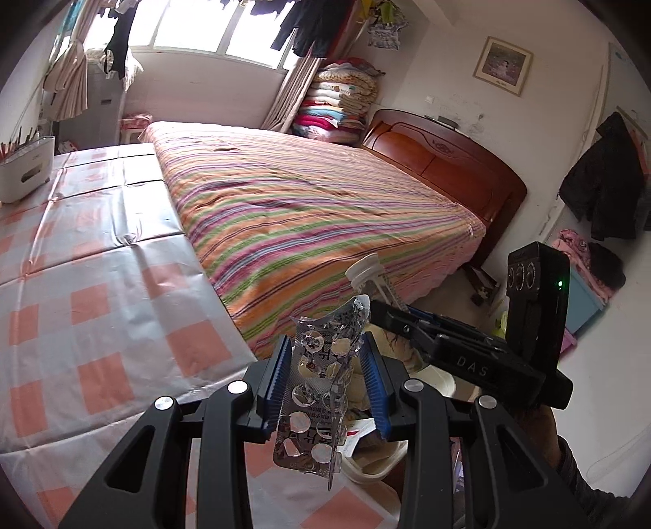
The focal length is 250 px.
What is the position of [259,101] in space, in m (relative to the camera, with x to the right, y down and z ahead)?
(-0.752, -2.002, 2.287)

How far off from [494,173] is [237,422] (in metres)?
2.298

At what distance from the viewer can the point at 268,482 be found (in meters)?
0.152

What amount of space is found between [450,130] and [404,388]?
246.4 cm

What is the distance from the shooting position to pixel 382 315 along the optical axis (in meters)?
0.185

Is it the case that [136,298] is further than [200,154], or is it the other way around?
[200,154]

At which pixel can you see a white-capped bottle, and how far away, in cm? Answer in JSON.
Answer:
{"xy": [368, 277], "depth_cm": 20.3}

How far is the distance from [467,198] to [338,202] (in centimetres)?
164.4

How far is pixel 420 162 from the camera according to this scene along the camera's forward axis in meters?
2.000

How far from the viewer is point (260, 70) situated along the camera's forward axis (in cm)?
200.0

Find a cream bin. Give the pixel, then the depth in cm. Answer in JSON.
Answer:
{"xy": [378, 467], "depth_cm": 18.7}

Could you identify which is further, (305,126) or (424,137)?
(305,126)

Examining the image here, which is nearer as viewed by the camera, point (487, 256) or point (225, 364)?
point (225, 364)

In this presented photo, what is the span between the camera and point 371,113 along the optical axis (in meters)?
2.341

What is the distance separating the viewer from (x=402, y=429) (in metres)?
0.062

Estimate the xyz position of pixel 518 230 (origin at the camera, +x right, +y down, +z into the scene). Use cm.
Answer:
(163.8, -38.5, 162.2)

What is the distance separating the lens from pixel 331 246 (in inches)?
18.98

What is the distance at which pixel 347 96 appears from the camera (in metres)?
2.093

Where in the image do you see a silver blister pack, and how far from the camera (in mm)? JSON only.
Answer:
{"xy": [321, 390], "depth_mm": 110}

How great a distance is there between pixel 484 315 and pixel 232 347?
179.9cm
